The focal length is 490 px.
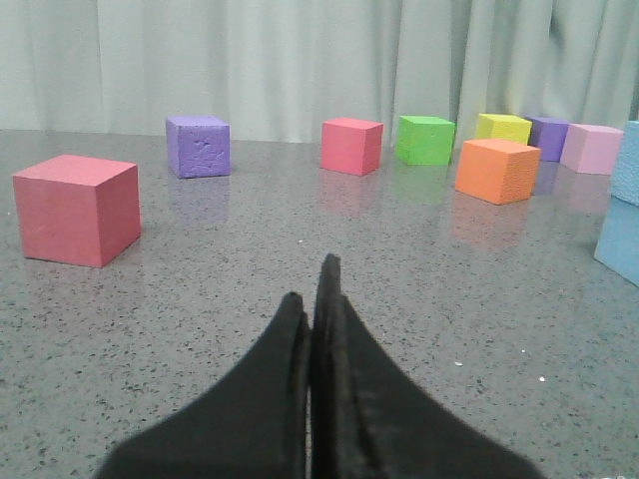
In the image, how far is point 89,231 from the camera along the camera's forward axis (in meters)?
0.338

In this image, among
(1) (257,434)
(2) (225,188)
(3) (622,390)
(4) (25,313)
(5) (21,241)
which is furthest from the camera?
(2) (225,188)

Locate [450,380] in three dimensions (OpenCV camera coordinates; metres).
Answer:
(0.069, 0.086, 0.259)

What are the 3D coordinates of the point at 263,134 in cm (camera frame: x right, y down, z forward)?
(-9.1, -13.2, 77.5)

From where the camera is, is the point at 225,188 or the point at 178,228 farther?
the point at 225,188

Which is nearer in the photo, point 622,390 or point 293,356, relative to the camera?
point 293,356

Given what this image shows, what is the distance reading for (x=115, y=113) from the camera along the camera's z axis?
73.7 cm

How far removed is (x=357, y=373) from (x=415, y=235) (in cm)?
37.3

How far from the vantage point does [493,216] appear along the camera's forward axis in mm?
511

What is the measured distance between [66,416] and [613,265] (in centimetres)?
39.7

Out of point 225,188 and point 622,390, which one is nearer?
point 622,390

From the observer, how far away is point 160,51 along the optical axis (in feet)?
2.349

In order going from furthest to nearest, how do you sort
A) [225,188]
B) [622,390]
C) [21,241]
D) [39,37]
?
[39,37] > [225,188] > [21,241] > [622,390]

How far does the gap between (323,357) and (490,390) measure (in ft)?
0.619

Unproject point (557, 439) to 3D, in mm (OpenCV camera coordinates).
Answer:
(108, 101, 225)

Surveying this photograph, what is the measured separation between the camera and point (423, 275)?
370 millimetres

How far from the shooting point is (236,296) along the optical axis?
323 mm

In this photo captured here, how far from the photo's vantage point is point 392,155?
0.740m

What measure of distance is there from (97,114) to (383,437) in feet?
2.543

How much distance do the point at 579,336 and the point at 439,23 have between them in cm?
56.8

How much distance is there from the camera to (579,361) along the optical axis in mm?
282

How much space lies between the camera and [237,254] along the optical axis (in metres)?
0.382

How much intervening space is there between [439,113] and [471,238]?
394 mm
